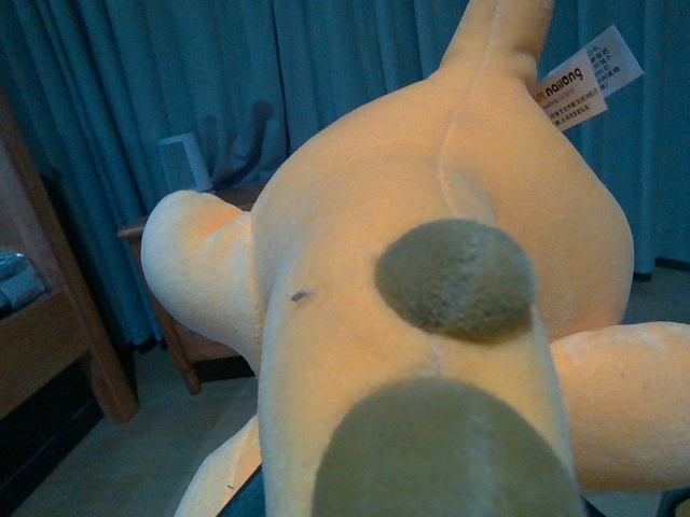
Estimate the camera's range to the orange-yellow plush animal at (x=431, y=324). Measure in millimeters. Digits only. 60
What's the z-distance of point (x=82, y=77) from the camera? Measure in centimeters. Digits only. 116.9
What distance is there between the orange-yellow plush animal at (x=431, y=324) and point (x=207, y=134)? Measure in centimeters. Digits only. 128.5
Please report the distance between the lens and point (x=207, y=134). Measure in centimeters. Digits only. 122.0
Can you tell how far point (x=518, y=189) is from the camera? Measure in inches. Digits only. 4.2
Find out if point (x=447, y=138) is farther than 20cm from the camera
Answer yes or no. no
